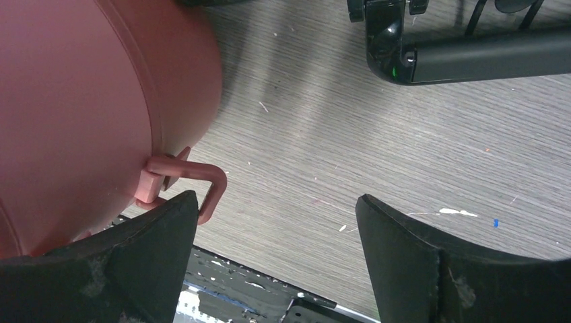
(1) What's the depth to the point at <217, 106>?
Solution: 202 mm.
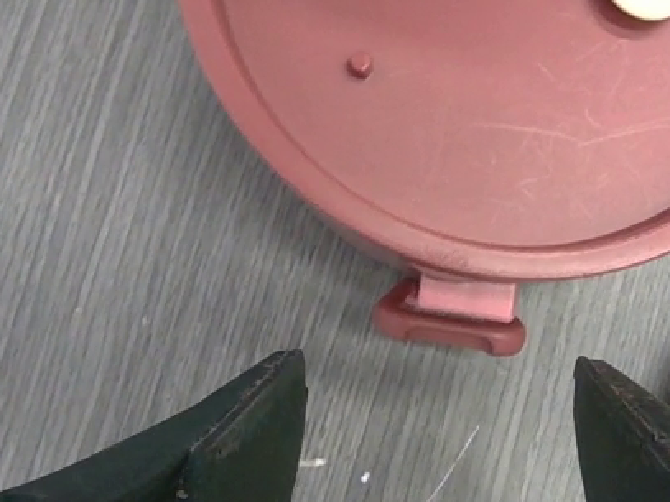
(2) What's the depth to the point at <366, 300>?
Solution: 214 mm.
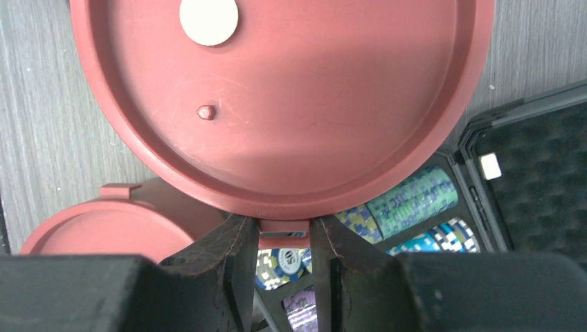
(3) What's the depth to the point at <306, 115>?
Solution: 116 mm.
